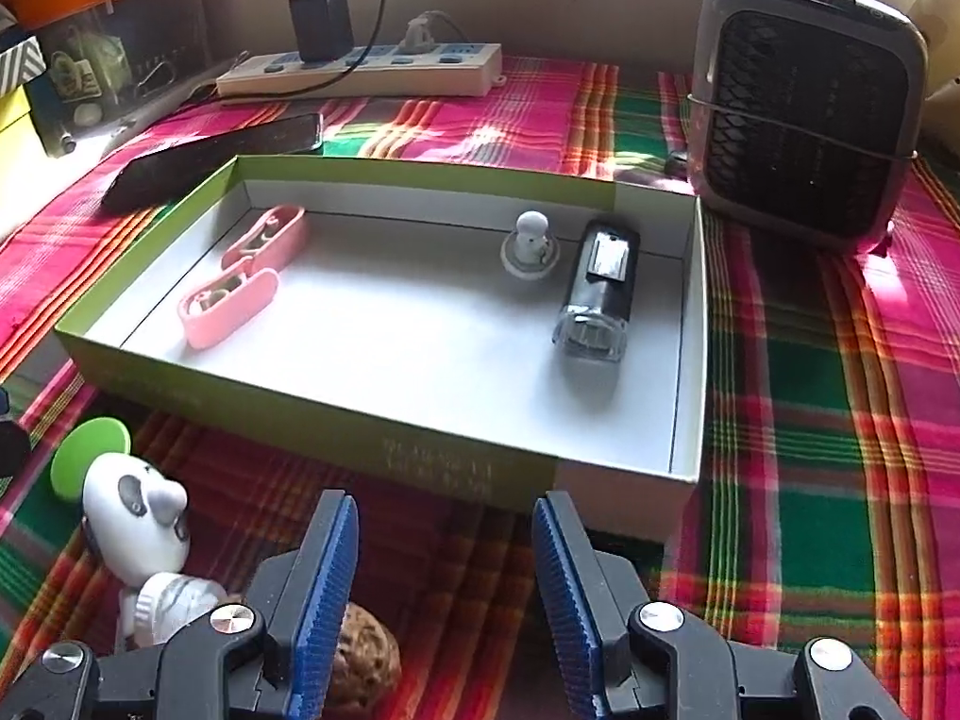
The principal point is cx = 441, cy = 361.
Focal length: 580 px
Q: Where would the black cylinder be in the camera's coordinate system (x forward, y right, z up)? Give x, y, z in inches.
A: (8.1, 2.3, 1.0)
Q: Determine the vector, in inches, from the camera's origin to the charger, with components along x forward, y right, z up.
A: (17.0, -3.9, 11.4)
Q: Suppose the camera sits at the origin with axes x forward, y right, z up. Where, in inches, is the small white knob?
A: (9.2, 1.5, 1.9)
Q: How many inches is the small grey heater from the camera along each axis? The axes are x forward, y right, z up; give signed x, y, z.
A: (8.1, 6.6, 4.6)
